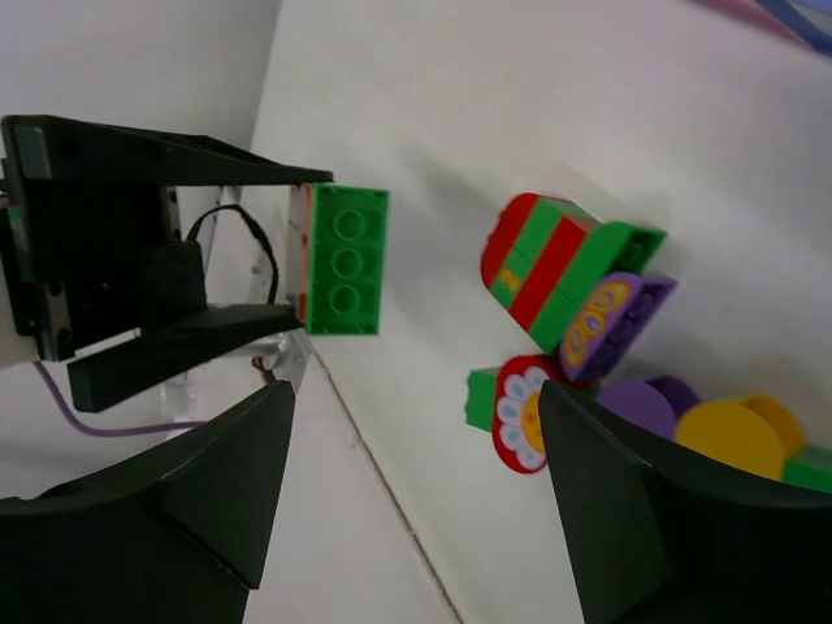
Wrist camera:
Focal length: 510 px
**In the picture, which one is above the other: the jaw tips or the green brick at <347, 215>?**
the green brick at <347, 215>

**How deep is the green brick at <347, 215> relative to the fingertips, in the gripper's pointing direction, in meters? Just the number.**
0.091

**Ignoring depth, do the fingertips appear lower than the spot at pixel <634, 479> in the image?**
no

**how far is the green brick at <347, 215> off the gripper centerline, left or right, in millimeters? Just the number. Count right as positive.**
-29

